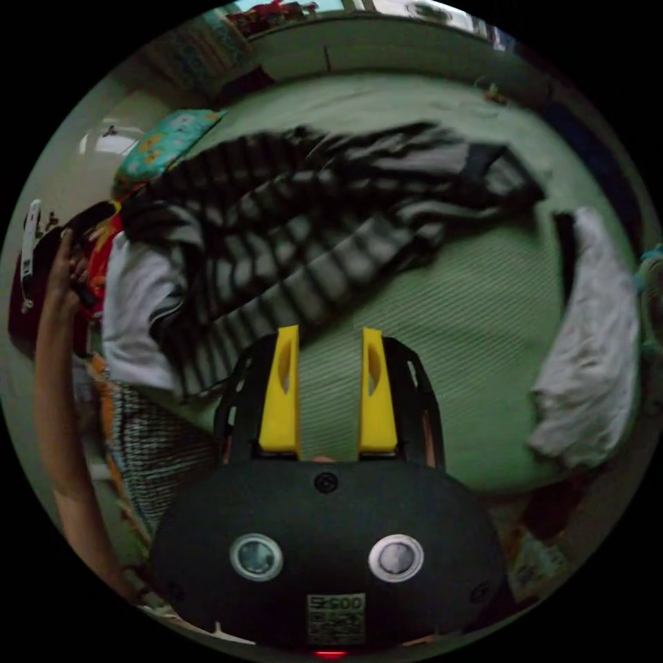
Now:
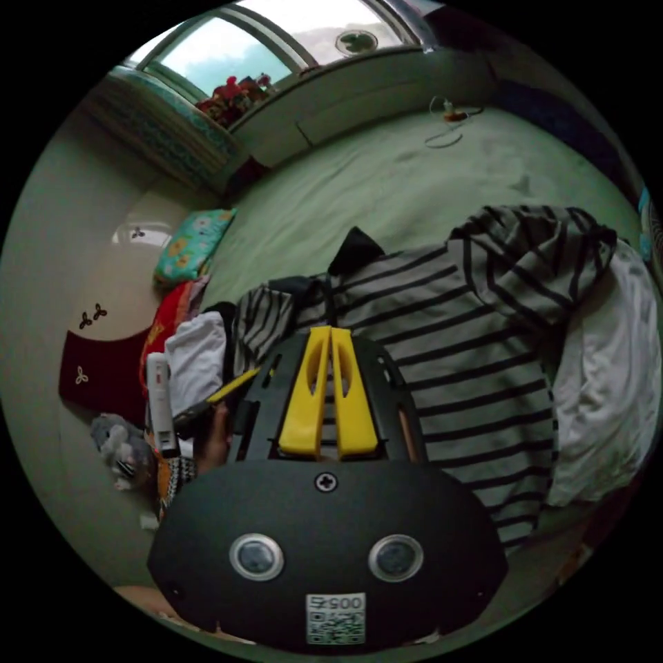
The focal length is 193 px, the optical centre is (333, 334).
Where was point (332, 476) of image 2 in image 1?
on the gripper
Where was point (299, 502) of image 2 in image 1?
on the gripper
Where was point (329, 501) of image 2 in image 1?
on the gripper
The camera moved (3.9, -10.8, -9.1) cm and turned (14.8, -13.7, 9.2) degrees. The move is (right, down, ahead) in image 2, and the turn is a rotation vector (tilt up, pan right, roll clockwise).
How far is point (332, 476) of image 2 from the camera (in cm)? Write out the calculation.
Match in image 1: it moves with the camera, so can't triangulate
Depth: about 4.6 cm
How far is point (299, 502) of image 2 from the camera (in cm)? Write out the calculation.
Match in image 1: it moves with the camera, so can't triangulate
Depth: about 4.0 cm
